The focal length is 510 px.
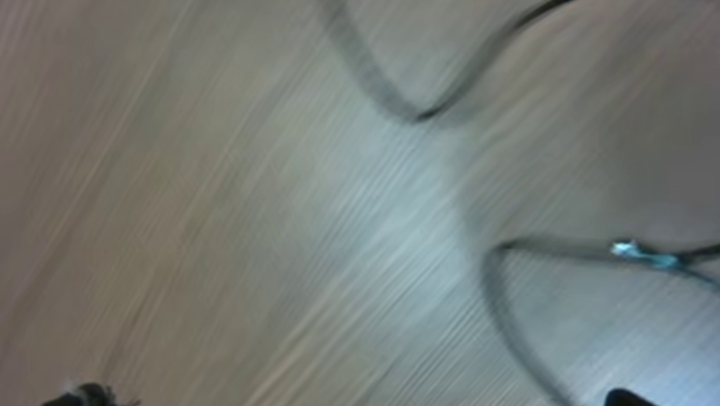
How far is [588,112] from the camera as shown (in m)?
0.319

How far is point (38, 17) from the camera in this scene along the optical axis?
1.371 ft

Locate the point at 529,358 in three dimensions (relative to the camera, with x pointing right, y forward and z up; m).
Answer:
(0.118, 0.343, -0.108)

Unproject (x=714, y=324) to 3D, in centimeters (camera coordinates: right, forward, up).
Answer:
(22.4, 31.0, -7.7)

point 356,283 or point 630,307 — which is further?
point 356,283

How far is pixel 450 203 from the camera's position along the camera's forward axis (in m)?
0.347

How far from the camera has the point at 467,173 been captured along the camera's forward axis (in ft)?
1.120

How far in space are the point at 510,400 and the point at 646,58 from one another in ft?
0.790

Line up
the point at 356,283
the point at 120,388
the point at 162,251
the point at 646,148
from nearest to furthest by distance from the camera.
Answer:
the point at 646,148 < the point at 356,283 < the point at 162,251 < the point at 120,388

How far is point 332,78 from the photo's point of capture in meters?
0.360

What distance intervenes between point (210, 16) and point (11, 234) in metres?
0.270

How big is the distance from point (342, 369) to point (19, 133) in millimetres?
340

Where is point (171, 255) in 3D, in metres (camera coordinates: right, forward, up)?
(-0.153, 0.408, -0.043)

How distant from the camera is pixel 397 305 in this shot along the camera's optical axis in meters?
0.363

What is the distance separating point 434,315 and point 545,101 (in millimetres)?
162

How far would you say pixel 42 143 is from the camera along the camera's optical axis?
0.430 meters

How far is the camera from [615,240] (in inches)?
12.65

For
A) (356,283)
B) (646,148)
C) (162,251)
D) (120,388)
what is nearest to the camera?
(646,148)

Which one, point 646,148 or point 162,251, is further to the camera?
point 162,251

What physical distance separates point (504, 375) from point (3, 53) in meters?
0.479

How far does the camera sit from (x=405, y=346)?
36.5cm
